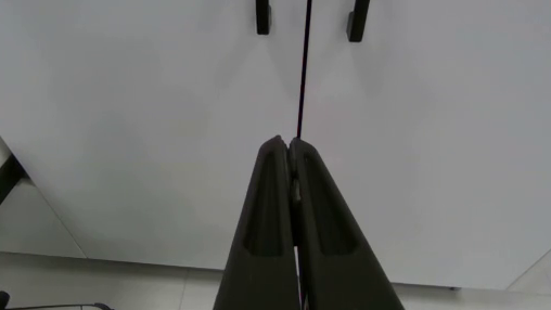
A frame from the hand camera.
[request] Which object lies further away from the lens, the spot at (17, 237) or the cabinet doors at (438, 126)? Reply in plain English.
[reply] The spot at (17, 237) lies farther out.
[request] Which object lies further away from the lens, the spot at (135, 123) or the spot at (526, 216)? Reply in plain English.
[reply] The spot at (526, 216) lies farther out.
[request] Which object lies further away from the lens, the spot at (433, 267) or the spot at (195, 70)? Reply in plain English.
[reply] The spot at (433, 267) lies farther out.
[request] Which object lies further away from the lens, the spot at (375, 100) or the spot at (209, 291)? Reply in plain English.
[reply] The spot at (209, 291) lies farther out.
